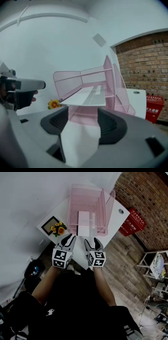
The z-distance from the camera to the surface at 68,59 is 50.6 cm.
The depth of the surface at 58,88 is 21.6 cm.
In this image, the depth of the surface at 87,81 is roughly 46.2 cm.
Of the surface at 90,54 and the surface at 61,72, the lower depth value goes to the surface at 61,72.
Along the camera's viewing axis, the surface at 110,41 is 61.7 cm out.
The surface at 67,85 has a depth from the camera of 27.8 cm.
